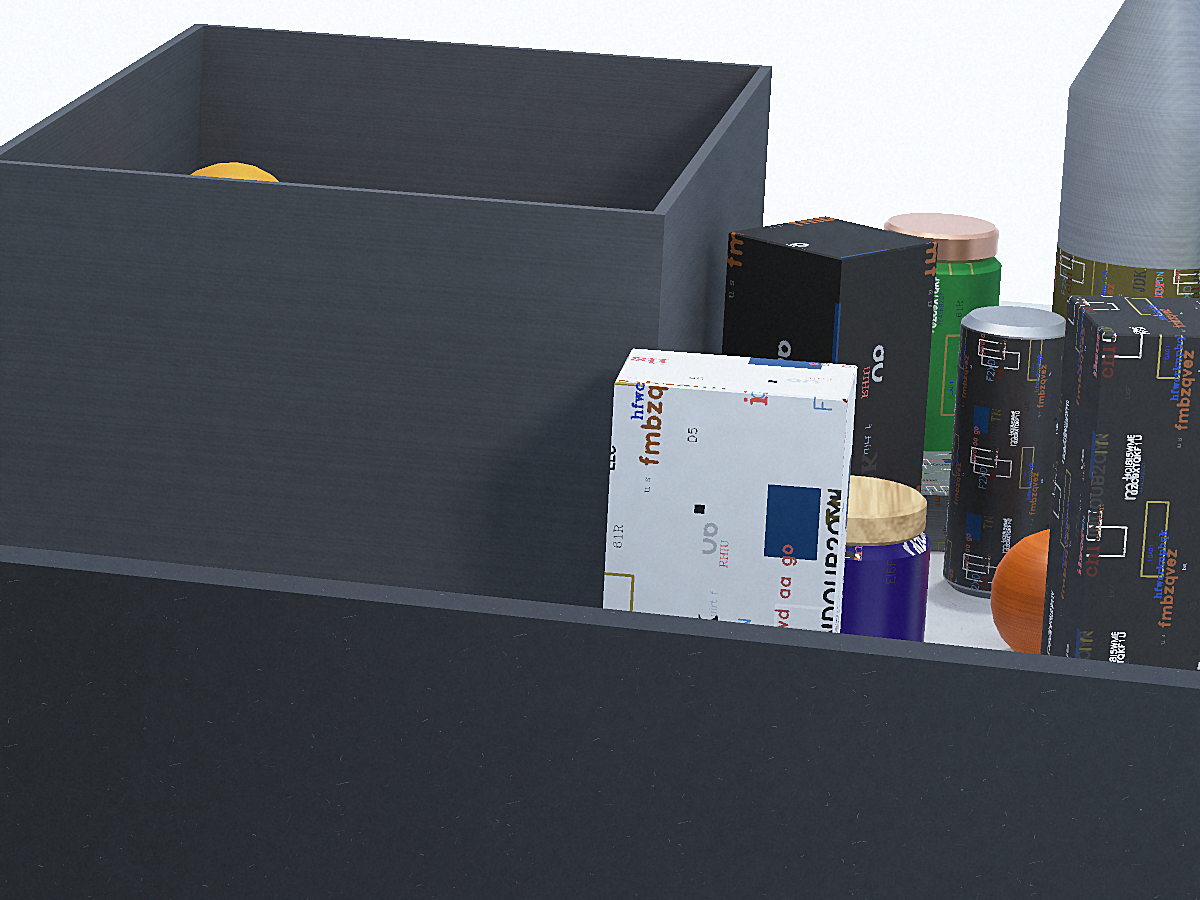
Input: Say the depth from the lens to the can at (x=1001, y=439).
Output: Roughly 2.14 metres.
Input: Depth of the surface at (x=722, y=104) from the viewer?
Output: Roughly 2.30 metres.
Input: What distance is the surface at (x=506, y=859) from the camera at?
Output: Roughly 1.54 metres.
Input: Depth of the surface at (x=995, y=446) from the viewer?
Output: Roughly 2.14 metres.
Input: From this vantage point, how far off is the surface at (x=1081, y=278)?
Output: Roughly 2.19 metres.
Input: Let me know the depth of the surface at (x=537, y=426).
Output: Roughly 1.95 metres.
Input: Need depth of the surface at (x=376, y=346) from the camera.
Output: Roughly 1.95 metres.
